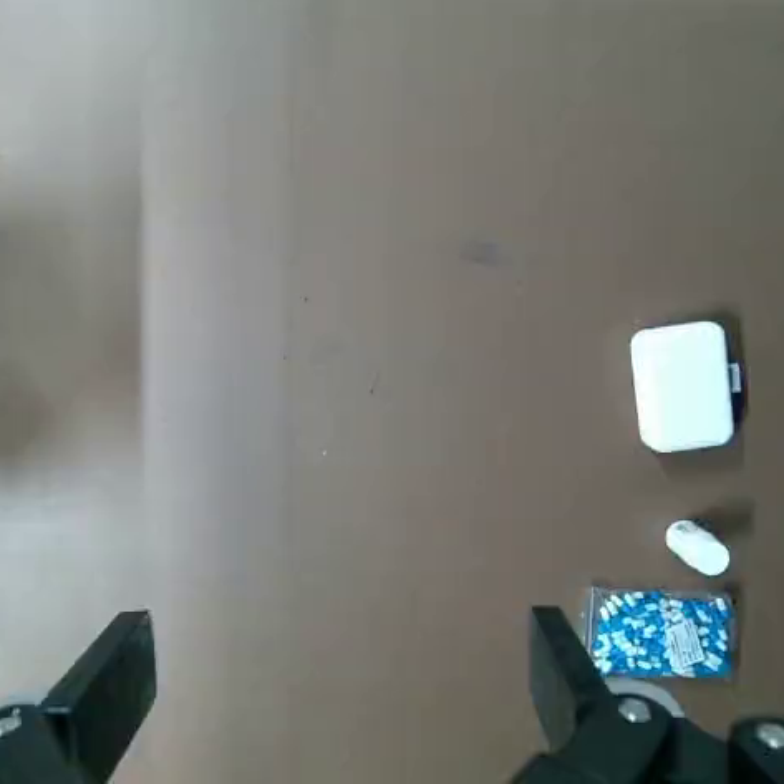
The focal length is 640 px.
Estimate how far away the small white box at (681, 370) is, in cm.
54.7
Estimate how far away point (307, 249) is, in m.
0.57
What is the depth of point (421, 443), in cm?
58.6
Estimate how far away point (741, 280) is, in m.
0.57
